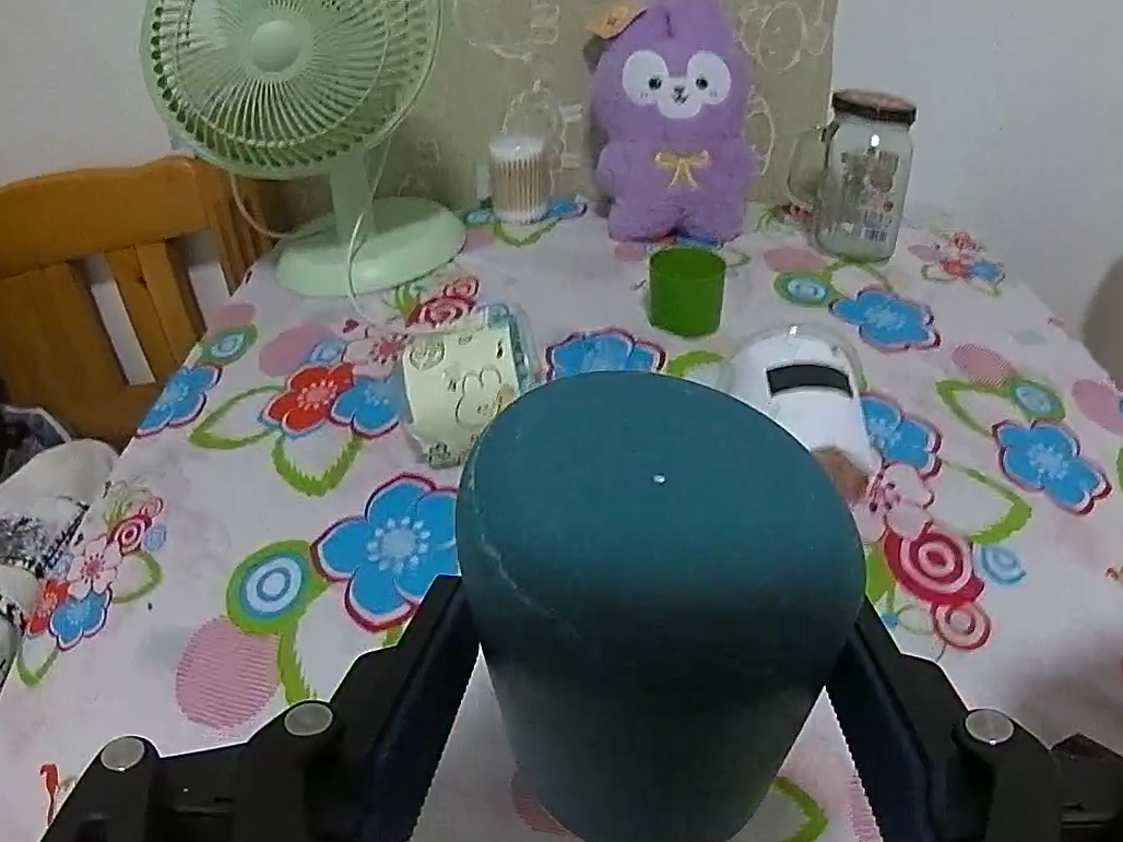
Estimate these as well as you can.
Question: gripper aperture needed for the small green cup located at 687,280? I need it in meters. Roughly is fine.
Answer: 0.05 meters.

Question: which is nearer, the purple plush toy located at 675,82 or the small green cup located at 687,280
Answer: The small green cup.

